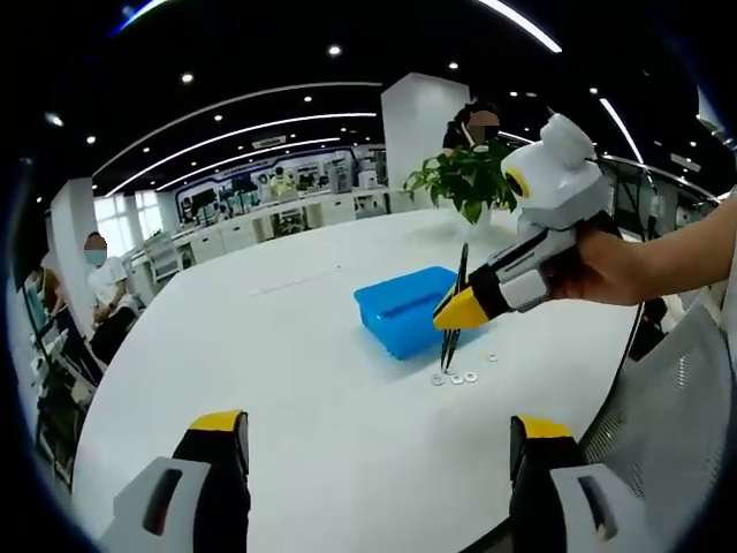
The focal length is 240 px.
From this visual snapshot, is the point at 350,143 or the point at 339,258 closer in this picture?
the point at 339,258

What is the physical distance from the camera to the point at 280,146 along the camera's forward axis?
14.260 feet

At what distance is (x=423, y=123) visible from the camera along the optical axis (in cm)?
234.9

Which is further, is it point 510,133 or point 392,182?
point 510,133

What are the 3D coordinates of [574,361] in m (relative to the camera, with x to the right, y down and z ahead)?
(0.266, 0.088, 0.247)

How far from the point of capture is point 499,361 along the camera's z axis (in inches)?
10.96

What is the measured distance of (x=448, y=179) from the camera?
2.146 feet

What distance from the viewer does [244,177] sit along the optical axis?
429.7 cm

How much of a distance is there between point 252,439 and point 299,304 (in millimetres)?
291

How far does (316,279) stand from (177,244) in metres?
2.656

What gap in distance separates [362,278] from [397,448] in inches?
15.42

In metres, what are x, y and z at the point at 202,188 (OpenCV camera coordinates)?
(-4.176, -2.535, 4.059)

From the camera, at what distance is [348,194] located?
2632 mm

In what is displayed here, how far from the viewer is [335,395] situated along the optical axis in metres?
0.261

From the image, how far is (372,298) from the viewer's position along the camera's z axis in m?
0.371

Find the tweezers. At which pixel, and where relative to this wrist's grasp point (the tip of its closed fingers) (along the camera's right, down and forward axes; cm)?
(463, 267), offset (6.5, -8.3, 7.9)

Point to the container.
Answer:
(410,311)

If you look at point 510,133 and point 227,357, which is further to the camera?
point 510,133

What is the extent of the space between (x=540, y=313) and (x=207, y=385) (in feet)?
1.780
